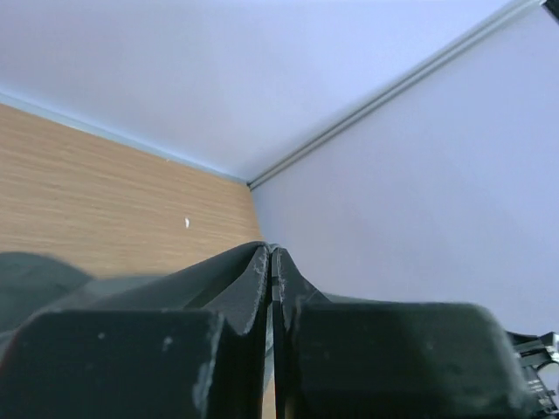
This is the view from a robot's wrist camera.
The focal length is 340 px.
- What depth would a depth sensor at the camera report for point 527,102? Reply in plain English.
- From the look of it, point 527,102 is 79.1 centimetres from the camera.
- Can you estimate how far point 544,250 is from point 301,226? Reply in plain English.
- The estimated distance from point 544,250 to point 301,226 is 61.7 centimetres.
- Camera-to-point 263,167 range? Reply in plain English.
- From the viewpoint of this photo, point 263,167 is 118.1 centimetres away.
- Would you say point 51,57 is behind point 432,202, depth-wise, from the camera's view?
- no
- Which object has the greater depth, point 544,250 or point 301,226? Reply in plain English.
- Given point 544,250 and point 301,226, the farther one from the lens is point 301,226.
